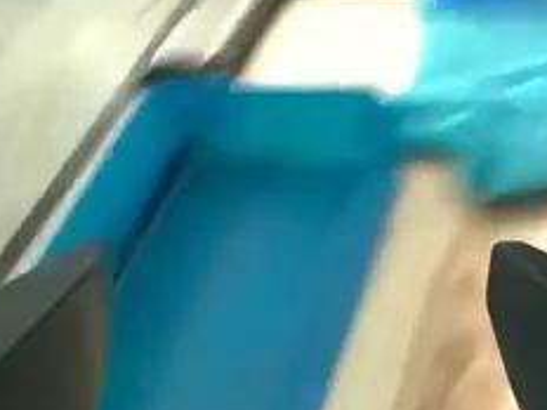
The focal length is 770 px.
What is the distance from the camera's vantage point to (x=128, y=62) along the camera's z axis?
2241 millimetres

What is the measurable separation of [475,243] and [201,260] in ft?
0.58

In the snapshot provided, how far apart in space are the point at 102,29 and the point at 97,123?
0.47 m

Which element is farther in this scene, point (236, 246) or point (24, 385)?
point (236, 246)

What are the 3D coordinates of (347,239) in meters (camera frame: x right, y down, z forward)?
(0.045, 0.020, 0.480)

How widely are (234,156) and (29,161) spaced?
65.86 inches

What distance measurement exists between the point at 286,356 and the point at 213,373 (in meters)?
0.05

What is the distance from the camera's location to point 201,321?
48.1cm

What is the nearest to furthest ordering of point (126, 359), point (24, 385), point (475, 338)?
point (24, 385), point (475, 338), point (126, 359)

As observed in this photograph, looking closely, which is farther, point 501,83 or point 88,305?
point 501,83

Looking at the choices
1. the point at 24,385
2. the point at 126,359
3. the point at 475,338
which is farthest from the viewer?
the point at 126,359

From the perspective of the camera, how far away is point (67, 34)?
246.8 centimetres

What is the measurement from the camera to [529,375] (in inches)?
3.84

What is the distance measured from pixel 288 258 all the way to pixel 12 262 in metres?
1.52

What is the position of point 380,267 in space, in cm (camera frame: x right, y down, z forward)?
(6.3, 3.6, 46.2)

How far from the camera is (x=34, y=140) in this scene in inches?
84.83

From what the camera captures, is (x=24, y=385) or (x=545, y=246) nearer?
(x=24, y=385)

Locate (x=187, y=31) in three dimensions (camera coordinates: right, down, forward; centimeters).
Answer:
(-25.7, -51.4, 221.8)

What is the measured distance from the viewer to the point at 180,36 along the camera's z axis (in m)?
2.22

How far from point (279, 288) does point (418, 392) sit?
0.11 metres

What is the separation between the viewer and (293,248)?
491 mm

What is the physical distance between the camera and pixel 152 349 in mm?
482

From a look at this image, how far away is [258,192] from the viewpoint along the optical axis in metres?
0.53
